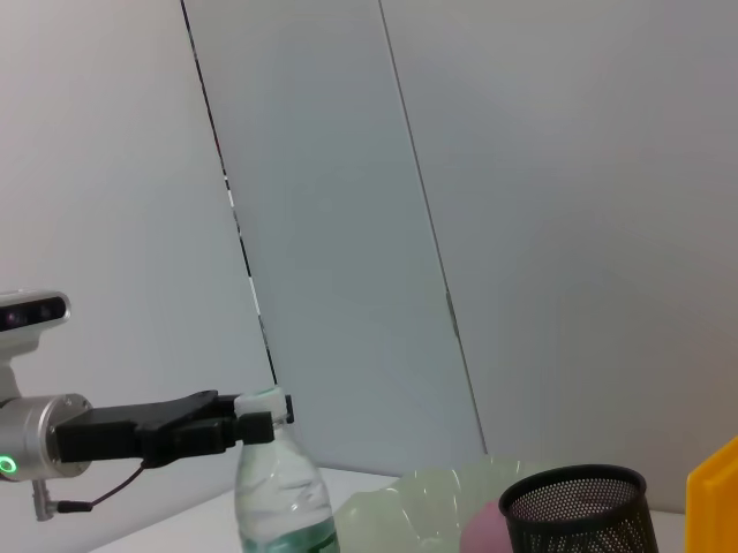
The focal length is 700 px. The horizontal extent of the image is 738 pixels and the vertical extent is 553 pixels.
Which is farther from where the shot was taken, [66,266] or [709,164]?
[66,266]

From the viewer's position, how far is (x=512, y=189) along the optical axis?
638 mm

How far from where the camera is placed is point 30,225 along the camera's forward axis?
0.859m

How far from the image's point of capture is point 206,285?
0.988 m

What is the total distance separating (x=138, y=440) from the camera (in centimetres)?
41.9

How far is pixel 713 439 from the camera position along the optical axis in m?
0.547

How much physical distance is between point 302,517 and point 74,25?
76.3 cm

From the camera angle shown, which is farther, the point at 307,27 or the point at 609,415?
the point at 307,27

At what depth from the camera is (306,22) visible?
812mm

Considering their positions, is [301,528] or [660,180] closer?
[301,528]

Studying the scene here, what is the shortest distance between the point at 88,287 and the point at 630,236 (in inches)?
25.92

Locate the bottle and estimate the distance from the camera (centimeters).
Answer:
[283, 499], 43.1 centimeters

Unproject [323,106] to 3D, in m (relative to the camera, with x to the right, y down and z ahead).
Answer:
(-0.063, -0.201, 0.821)

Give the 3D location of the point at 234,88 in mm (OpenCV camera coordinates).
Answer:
(-194, -259, 957)

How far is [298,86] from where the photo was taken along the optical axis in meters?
0.850

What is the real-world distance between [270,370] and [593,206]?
23.49 inches

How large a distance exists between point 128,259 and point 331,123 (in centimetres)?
33.4

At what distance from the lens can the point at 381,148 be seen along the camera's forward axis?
75.9 cm
